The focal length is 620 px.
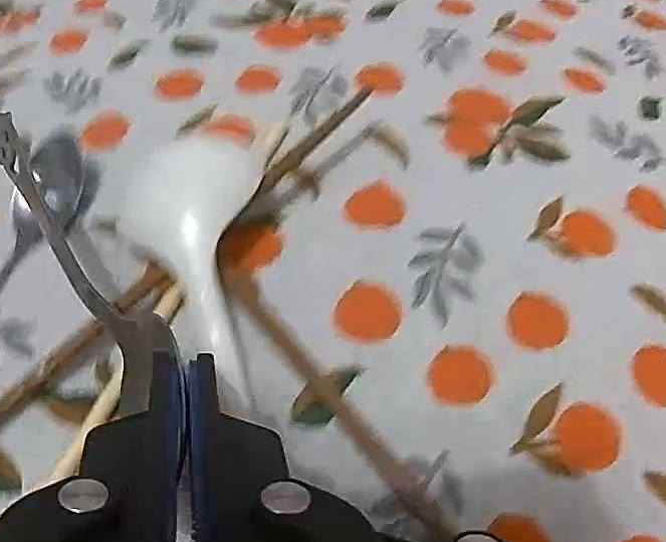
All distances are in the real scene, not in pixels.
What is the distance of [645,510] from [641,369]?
0.148 feet

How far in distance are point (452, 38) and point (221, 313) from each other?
185mm

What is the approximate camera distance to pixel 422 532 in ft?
0.494

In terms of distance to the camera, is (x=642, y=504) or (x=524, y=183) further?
(x=524, y=183)

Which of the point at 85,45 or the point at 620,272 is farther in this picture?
the point at 85,45

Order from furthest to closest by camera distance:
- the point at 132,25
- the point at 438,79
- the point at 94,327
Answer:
the point at 132,25, the point at 438,79, the point at 94,327

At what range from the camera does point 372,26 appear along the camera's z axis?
11.28 inches

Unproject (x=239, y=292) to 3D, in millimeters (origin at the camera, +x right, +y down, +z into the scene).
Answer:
(-29, 7, 193)

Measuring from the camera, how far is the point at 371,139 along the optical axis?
0.237 meters

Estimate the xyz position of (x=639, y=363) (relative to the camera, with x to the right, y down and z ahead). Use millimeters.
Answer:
(100, 30, 180)

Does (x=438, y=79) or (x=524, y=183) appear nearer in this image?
(x=524, y=183)

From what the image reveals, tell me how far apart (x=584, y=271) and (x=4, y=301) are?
197 millimetres

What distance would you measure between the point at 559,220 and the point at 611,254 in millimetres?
23

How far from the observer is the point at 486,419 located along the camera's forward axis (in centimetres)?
17.0

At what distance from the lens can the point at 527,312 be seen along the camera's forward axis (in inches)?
7.52

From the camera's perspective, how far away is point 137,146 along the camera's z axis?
0.764ft

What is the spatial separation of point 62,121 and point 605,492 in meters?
0.248

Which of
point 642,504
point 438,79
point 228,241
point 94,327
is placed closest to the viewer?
point 642,504

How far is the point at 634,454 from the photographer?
163mm

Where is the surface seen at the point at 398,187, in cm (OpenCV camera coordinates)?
(2.4, -2.9, 22.1)

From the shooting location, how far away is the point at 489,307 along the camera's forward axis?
19.2cm

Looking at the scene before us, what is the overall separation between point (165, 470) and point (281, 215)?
0.135 meters

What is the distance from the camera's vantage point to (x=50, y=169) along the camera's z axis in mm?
217
